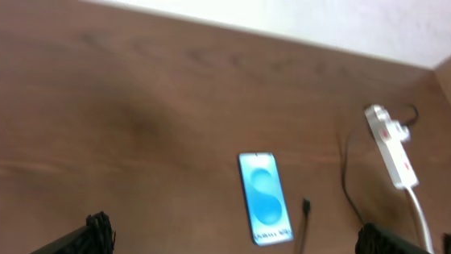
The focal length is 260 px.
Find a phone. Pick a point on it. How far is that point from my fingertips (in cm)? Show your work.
Where the fingertips would meet: pixel (231, 238), depth ~ 9.5 cm
Phone: pixel (271, 228), depth ~ 44.3 cm
Ahead = object depth - fingertip depth = 44.3 - 9.5 = 34.8 cm
Right of the fingertips ~ 6.3 cm
Down from the fingertips ~ 10.7 cm
Distance = sqrt(ahead**2 + right**2 + down**2) = sqrt(34.8**2 + 6.3**2 + 10.7**2) = 36.9 cm
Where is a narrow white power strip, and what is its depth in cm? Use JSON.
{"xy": [391, 134], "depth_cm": 59.0}
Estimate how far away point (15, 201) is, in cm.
33.1
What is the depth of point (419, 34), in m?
0.739
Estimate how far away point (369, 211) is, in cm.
54.2
